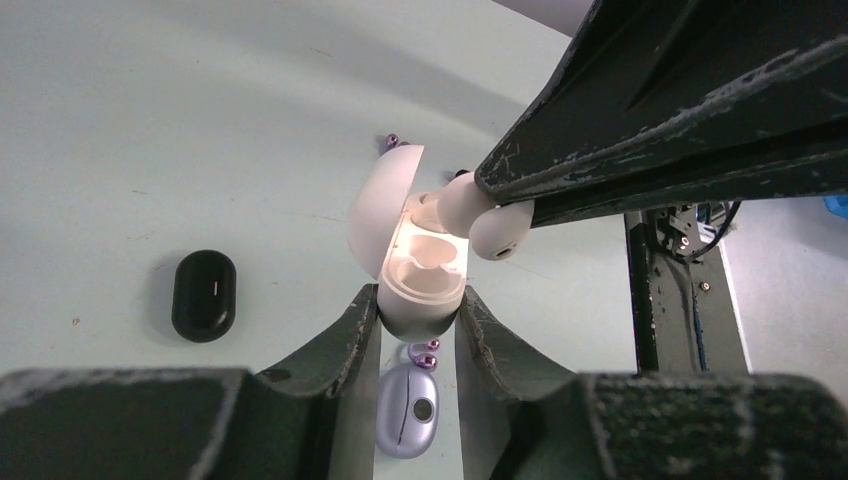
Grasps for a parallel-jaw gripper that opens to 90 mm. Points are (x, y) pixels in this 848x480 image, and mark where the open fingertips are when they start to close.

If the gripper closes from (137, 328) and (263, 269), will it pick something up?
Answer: Yes

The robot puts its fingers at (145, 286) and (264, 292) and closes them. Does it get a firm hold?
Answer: Yes

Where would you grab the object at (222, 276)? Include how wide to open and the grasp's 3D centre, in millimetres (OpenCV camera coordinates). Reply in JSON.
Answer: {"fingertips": [[157, 300], [252, 298]], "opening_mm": 61, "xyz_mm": [-159, 42, 309]}

